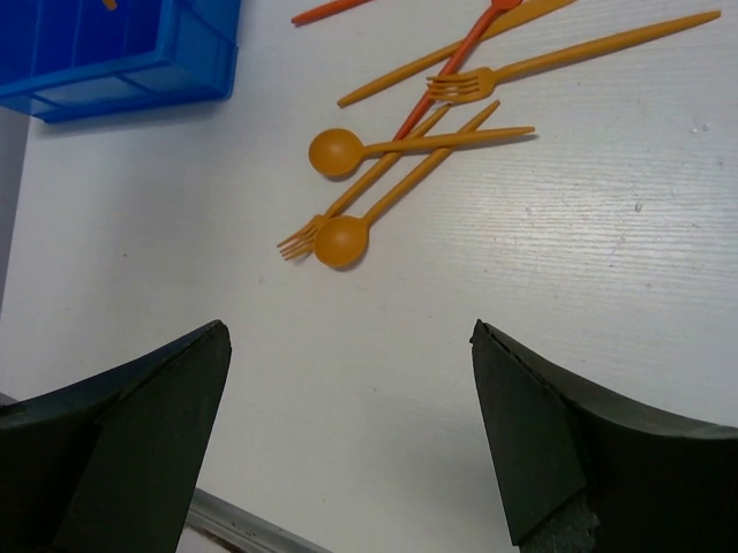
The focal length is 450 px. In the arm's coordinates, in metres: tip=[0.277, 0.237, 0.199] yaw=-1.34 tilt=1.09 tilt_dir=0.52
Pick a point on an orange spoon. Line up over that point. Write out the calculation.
Orange spoon: at (450, 68)
Where the gripper would land: (487, 338)
Offset right in the picture ≈ -0.018 m
Offset up in the picture ≈ 0.197 m
Picture right, in the arm's axes = (cos(yaw), sin(yaw)) = (cos(-1.34), sin(-1.34)) = (0.229, -0.973)
Picture up, in the arm's axes = (-sin(yaw), cos(yaw)) = (0.973, 0.229)
Move = offset right × picture right + offset up × picture up = -0.018 × (0.229, -0.973) + 0.197 × (0.973, 0.229) = (0.188, 0.063) m
New position = tip + move = (0.277, 0.237) + (0.188, 0.063) = (0.465, 0.300) m
Length of the move = √(0.188² + 0.063²) = 0.198 m
Lined up already (within 0.02 m)? 0.198 ≥ 0.02, so no
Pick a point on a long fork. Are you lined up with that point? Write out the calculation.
Long fork: at (298, 244)
Where the gripper would land: (487, 338)
Offset right in the picture ≈ -0.156 m
Offset up in the picture ≈ 0.078 m
Picture right, in the arm's axes = (cos(yaw), sin(yaw)) = (cos(-1.34), sin(-1.34)) = (0.229, -0.973)
Picture up, in the arm's axes = (-sin(yaw), cos(yaw)) = (0.973, 0.229)
Move = offset right × picture right + offset up × picture up = -0.156 × (0.229, -0.973) + 0.078 × (0.973, 0.229) = (0.040, 0.170) m
New position = tip + move = (0.277, 0.237) + (0.040, 0.170) = (0.317, 0.407) m
Length of the move = √(0.040² + 0.170²) = 0.175 m
Lined up (within 0.02 m)? 0.175 ≥ 0.02, so no
